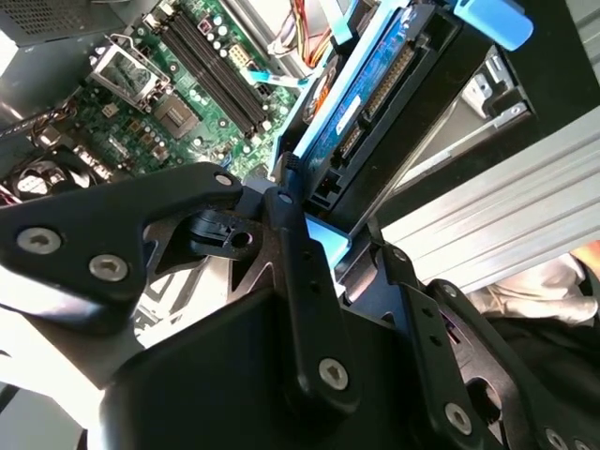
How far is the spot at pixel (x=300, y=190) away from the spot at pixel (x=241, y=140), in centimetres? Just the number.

29.7

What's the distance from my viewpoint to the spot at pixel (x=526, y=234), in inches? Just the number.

18.3

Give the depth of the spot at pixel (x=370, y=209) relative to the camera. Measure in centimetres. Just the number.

13.5

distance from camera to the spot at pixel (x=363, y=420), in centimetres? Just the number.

6.8

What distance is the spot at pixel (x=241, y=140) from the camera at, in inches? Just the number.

16.6

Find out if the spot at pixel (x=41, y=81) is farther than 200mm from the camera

yes

